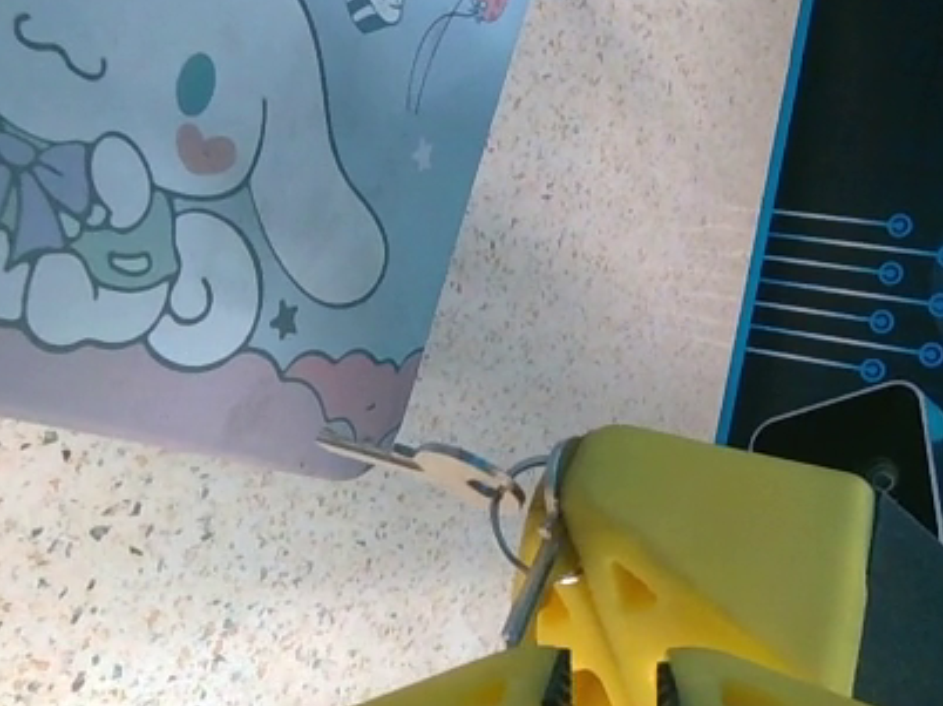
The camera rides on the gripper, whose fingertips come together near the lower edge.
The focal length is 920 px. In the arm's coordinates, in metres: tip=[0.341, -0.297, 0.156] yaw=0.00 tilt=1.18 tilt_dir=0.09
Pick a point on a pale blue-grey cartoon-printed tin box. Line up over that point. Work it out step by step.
Pale blue-grey cartoon-printed tin box: at (181, 43)
Spot straight below the gripper: left of the picture
Error right in the picture ≈ 0.022 m
Error up in the picture ≈ 0.061 m
Picture right, in the arm's axes = (cos(yaw), sin(yaw)) = (cos(0.00), sin(0.00)) = (1.000, 0.000)
Picture up, in the arm's axes = (-sin(yaw), cos(yaw)) = (0.000, 1.000)
Move = error right × picture right + error up × picture up = 0.022 × (1.000, 0.000) + 0.061 × (0.000, 1.000) = (0.022, 0.061) m
Goal = tip + move = (0.341, -0.297) + (0.022, 0.061) = (0.363, -0.236) m
Length of the move = √(0.022² + 0.061²) = 0.065 m
Lined up already (within 0.02 m)? 0.065 ≥ 0.02, so no
